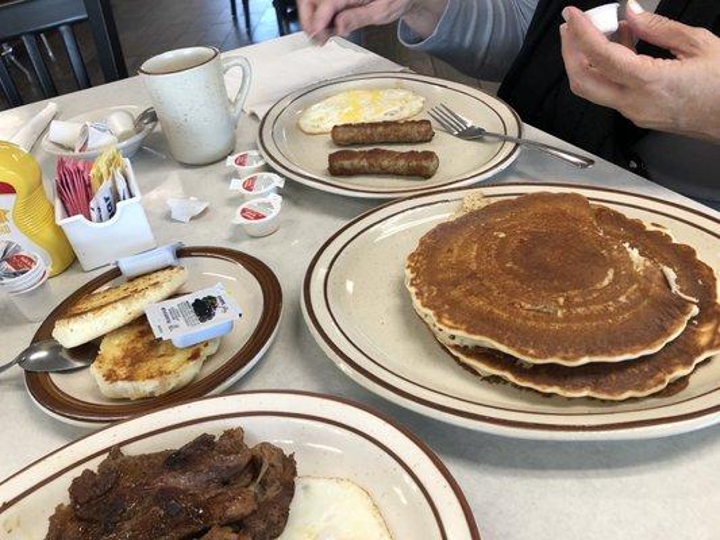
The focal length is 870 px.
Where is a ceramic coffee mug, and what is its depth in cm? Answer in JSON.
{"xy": [196, 101], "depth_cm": 78.2}
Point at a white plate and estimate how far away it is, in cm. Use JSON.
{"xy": [447, 149], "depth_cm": 80.4}
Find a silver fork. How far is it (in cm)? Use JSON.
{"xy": [480, 132], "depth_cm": 79.7}
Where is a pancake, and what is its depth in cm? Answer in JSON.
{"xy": [543, 285], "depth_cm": 59.1}
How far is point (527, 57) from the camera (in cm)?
93.5
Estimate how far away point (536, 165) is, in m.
0.78
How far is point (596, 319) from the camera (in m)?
0.57
